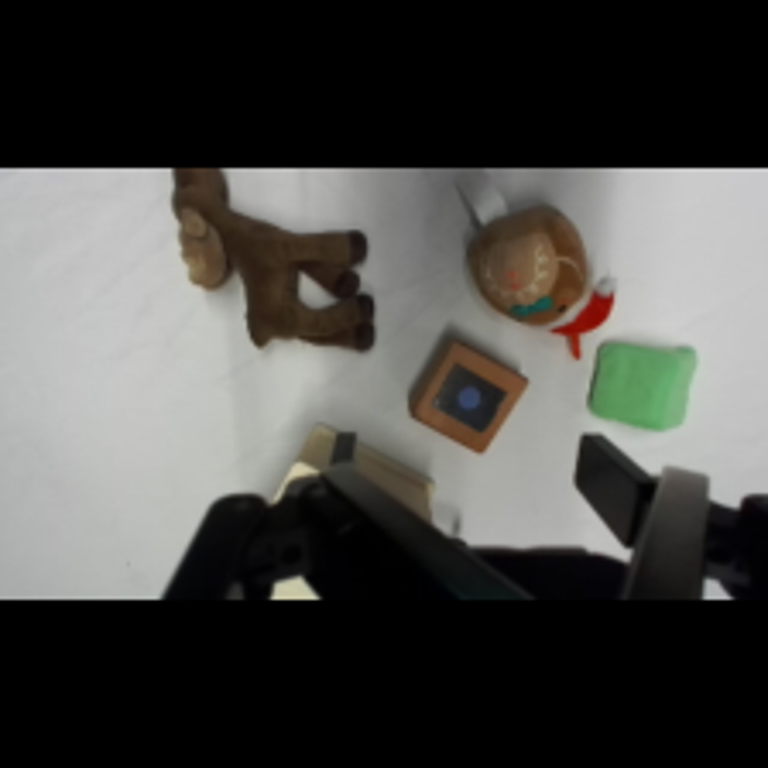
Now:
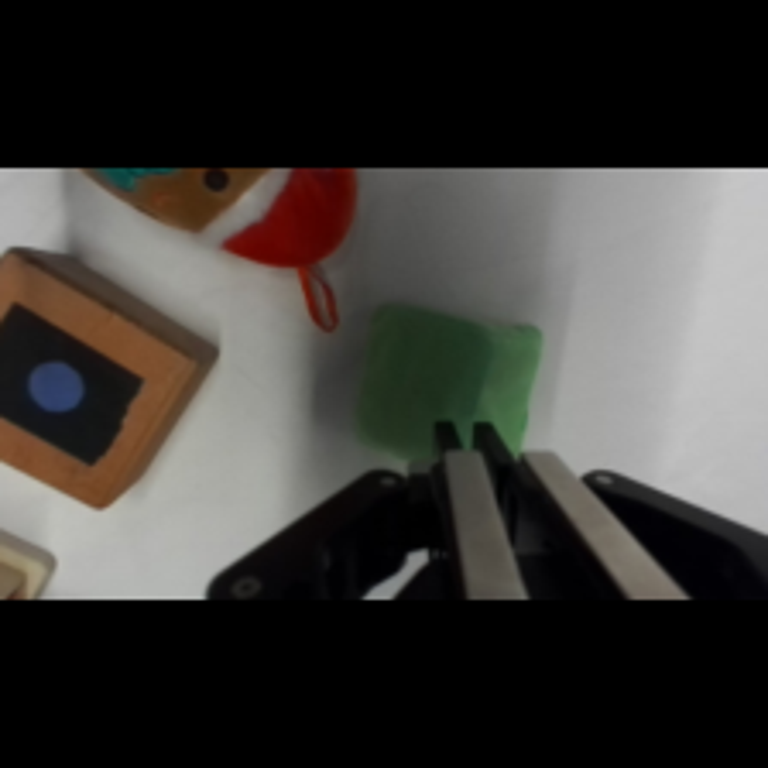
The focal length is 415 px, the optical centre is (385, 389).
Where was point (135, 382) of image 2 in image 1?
[503, 393]
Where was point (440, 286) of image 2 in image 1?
[636, 330]
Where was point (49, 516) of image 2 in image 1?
[434, 460]
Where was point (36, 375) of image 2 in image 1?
[461, 393]
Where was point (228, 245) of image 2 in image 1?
[552, 330]
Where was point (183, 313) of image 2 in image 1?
[503, 357]
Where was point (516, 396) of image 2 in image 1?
[687, 386]
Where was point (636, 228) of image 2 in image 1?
[752, 285]
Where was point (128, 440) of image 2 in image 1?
[498, 420]
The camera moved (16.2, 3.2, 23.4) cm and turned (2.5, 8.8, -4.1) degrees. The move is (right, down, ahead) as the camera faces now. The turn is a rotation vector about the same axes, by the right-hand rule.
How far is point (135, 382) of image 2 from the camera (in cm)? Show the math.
Match in image 1: (503, 393)
Lens distortion: small
With the camera's turn undone = (503, 393) rotated by (-2.5, -8.8, 4.1) degrees = (435, 417)
Disparity in x = 435 - 135 = 300 px
Pixels from centre = 435 - 385 = 50 px
Depth = (focal length × move right - pixels from centre × move ahead) / disparity = (415 × 16.2 - 50 × 23.4) / 300 = (6723 - 1170) / 300 = 5553 / 300 = 18.5 cm
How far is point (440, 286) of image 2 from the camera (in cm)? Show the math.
Match in image 1: (636, 330)
Lens distortion: small
With the camera's turn undone = (636, 330) rotated by (-2.5, -8.8, 4.1) degrees = (558, 367)
Disparity in x = 558 - 440 = 118 px
Pixels from centre = 558 - 385 = 173 px
Depth = (focal length × move right - pixels from centre × move ahead) / disparity = (415 × 16.2 - 173 × 23.4) / 118 = (6723 - 4048.2) / 118 = 2674.8 / 118 = 22.7 cm
